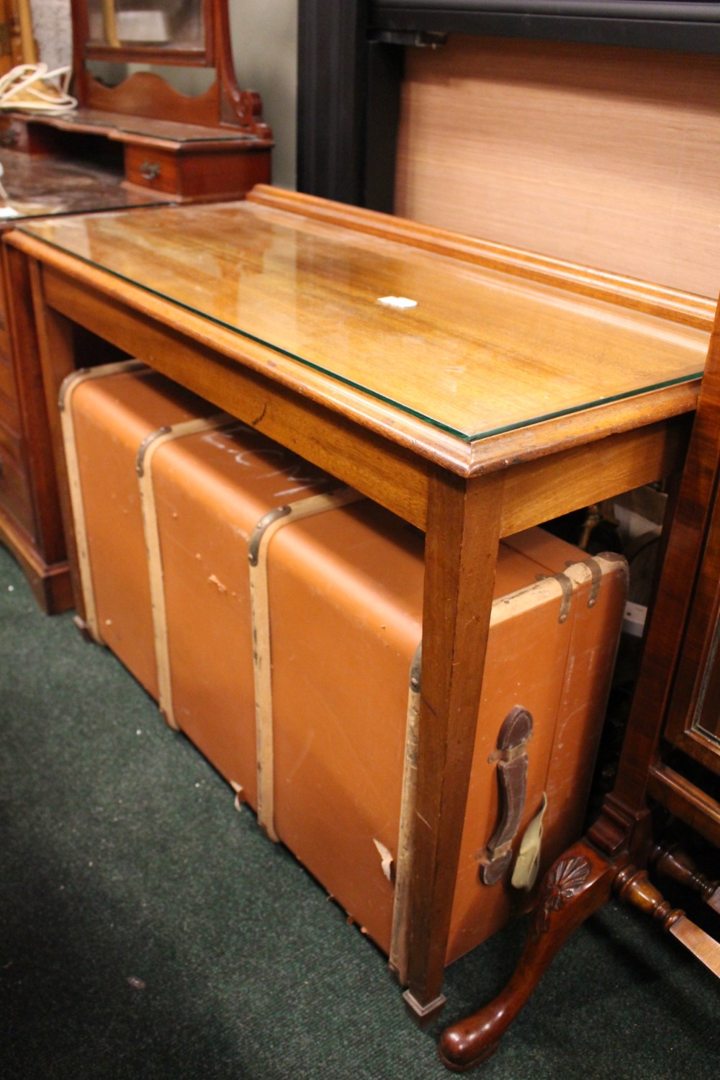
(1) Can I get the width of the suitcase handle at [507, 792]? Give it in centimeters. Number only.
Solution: 3.2
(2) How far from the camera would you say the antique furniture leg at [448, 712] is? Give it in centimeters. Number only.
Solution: 152.3
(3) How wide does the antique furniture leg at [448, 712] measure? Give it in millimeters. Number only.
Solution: 56
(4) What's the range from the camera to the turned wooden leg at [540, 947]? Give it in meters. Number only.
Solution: 1.709
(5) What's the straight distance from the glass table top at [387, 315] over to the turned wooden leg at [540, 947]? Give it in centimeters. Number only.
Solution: 79.4
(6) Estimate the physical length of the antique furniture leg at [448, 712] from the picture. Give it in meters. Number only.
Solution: 0.584
